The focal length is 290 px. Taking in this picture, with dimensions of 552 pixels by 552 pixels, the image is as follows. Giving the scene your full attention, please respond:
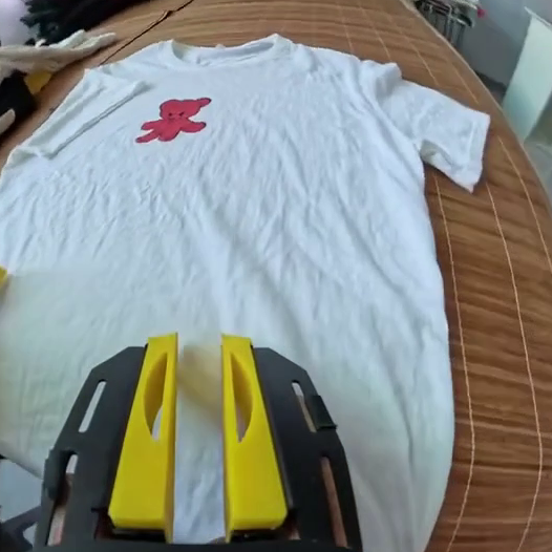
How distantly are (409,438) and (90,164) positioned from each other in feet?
1.331

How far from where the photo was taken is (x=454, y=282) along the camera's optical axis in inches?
8.53

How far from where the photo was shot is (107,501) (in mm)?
43

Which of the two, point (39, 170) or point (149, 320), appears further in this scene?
point (39, 170)

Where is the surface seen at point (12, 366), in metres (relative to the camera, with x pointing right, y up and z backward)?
(-0.202, -0.059, -0.155)

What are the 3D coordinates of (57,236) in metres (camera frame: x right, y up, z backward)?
(-0.210, 0.052, -0.239)

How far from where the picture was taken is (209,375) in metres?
0.156

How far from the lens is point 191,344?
168 millimetres

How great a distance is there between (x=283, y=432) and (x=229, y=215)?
20.0cm

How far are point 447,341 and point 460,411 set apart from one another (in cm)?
4.5

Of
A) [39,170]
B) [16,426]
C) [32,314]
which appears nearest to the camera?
[16,426]

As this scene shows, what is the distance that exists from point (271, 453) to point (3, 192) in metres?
0.477

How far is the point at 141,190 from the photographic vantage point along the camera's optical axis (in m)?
0.269

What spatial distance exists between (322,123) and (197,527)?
37.9cm

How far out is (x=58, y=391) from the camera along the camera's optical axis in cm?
14.7

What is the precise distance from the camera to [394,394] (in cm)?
15.3

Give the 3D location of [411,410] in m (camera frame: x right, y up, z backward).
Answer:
(0.080, -0.069, -0.146)

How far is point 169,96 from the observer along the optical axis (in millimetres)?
373

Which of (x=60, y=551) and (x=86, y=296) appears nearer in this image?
(x=60, y=551)

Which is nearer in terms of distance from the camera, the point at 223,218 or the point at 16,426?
the point at 16,426

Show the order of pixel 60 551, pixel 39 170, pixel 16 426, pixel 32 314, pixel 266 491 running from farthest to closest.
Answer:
pixel 39 170 > pixel 32 314 > pixel 16 426 > pixel 266 491 > pixel 60 551

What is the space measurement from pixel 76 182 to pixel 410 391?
0.380 metres

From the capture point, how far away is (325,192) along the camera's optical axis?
0.261 metres
